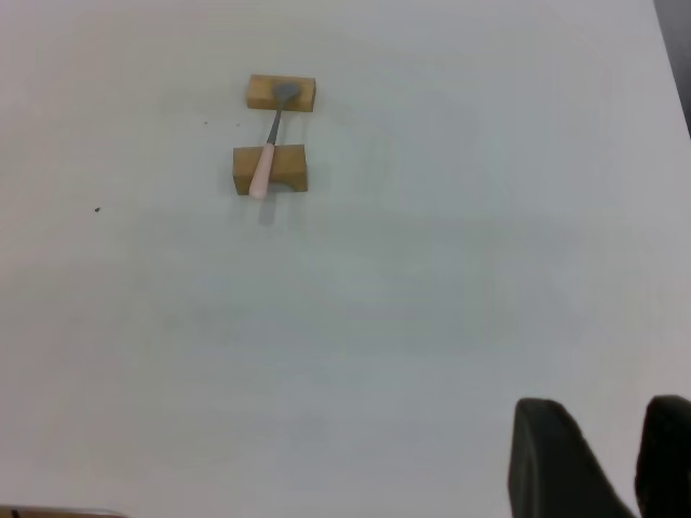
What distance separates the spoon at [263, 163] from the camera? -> About 54.7 centimetres from the camera.
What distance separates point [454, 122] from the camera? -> About 61.6 centimetres from the camera.
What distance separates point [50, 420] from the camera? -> About 47.4 centimetres from the camera.
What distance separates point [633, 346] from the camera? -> About 51.0 centimetres from the camera.
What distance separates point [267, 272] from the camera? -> About 53.6 centimetres from the camera.
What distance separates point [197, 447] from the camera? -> About 46.7 centimetres from the camera.
